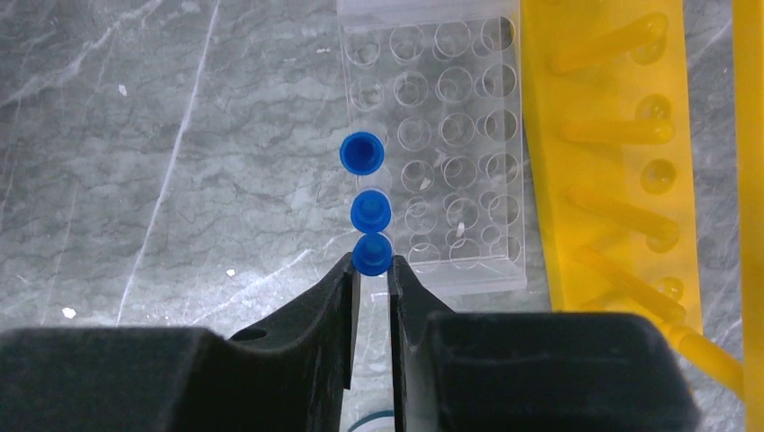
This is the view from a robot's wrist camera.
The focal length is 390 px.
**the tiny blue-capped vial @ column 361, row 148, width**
0.013 m

